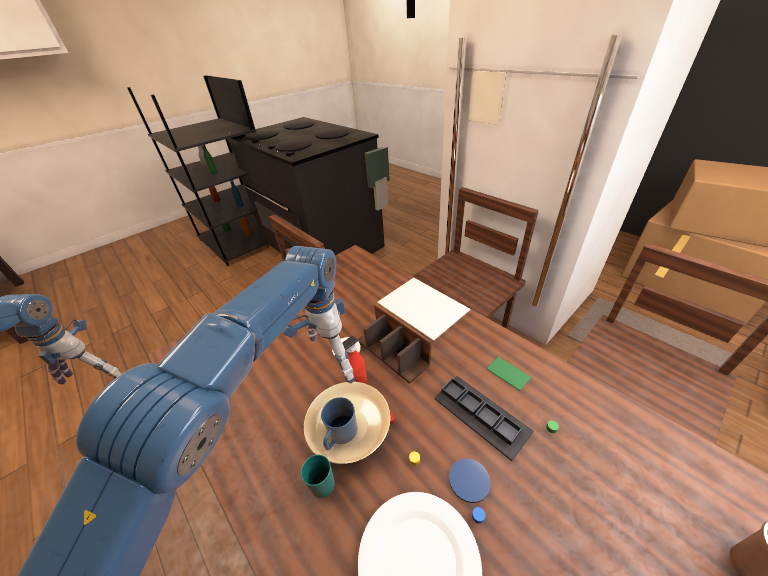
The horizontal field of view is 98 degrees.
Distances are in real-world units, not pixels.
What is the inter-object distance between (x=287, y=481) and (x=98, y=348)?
2.245 meters

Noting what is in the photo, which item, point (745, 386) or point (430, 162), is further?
point (430, 162)

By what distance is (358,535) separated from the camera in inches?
29.93

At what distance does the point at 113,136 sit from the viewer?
10.257 feet

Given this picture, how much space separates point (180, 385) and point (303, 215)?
2.147 meters

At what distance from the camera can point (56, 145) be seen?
2894 mm

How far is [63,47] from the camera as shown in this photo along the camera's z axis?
8.078 feet

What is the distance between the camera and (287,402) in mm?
1038

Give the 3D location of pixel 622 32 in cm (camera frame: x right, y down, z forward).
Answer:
(83.2, -89.1, 116.1)

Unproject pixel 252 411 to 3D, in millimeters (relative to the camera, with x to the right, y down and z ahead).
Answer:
(-404, 379, 1021)

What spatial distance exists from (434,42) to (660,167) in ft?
8.036

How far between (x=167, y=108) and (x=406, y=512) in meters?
4.104

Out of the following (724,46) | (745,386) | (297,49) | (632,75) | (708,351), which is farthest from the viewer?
(297,49)

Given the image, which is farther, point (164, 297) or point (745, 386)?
point (164, 297)

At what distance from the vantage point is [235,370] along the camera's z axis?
0.366 meters

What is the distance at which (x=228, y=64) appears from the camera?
3523mm

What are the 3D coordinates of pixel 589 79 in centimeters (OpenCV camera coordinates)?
(79.7, -80.8, 129.0)

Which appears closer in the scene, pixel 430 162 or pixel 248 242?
pixel 248 242

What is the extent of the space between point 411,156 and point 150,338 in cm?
358.2

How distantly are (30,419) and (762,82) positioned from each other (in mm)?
4803

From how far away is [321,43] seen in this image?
4.084m

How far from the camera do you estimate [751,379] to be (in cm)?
180.7

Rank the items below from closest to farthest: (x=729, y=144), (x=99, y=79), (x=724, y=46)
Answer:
(x=724, y=46)
(x=729, y=144)
(x=99, y=79)
